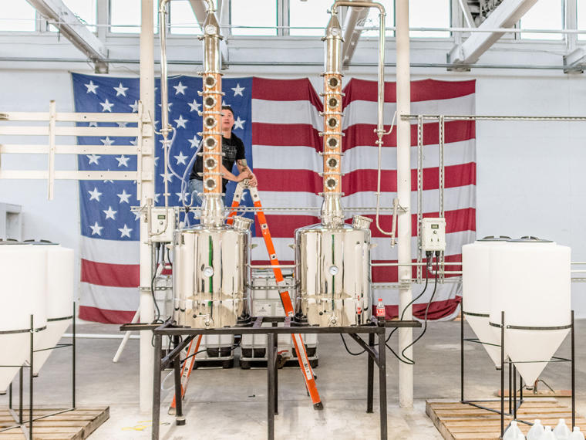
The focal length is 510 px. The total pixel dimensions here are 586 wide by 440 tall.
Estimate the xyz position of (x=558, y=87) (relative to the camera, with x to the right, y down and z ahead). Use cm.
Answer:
(397, -198, 766)

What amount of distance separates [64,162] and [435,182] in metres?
5.14

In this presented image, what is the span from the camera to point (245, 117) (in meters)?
6.70

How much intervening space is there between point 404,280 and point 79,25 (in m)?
5.14

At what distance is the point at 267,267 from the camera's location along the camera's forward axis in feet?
11.7

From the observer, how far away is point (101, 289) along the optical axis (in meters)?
6.83

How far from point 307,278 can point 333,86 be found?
4.01 ft

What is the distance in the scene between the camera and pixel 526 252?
2.93 m

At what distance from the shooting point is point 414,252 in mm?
7086

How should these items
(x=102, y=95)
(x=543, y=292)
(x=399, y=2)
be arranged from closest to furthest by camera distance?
(x=543, y=292) → (x=399, y=2) → (x=102, y=95)

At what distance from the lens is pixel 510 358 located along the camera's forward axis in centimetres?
305

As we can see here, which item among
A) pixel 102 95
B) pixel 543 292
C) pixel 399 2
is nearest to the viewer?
pixel 543 292

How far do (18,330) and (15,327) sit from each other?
0.02 meters

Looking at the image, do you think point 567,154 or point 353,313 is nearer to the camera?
point 353,313

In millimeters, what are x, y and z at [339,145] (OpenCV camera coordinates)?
(294, -470, 3232)

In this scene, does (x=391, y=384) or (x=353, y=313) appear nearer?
(x=353, y=313)

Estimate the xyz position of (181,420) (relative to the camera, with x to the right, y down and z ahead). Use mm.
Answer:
(-744, 1336, 3418)

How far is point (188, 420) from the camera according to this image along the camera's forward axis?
3490 millimetres

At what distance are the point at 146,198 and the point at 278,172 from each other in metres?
3.41

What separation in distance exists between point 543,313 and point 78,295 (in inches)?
236

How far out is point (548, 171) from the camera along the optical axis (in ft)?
24.9

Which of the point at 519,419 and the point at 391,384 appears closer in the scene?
the point at 519,419

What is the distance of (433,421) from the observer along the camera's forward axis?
3391mm
